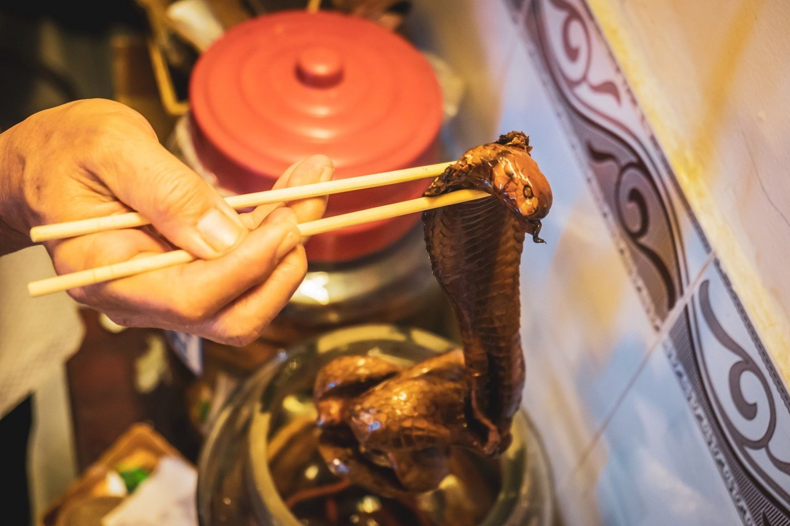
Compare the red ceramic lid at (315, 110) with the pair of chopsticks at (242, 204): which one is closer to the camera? pair of chopsticks
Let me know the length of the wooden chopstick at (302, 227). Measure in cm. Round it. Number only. 22
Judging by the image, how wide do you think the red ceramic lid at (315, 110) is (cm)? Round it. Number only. 18
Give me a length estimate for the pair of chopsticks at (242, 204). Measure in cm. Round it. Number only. 22
